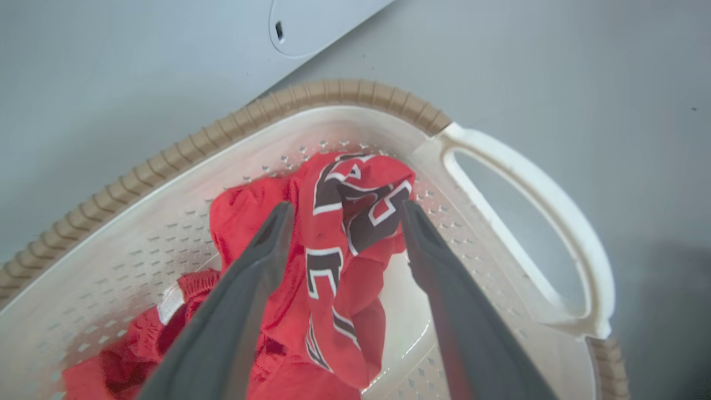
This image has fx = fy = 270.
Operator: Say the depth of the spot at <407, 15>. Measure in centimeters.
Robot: Maybe 29.5 centimeters.
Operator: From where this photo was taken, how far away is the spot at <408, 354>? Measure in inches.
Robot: About 9.8 inches.
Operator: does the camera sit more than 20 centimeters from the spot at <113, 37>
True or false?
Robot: false
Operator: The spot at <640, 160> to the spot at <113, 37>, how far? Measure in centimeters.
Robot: Around 45.1 centimeters.
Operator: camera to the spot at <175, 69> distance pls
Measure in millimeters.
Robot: It's roughly 152 millimeters from the lens.
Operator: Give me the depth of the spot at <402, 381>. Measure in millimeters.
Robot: 241 millimeters.
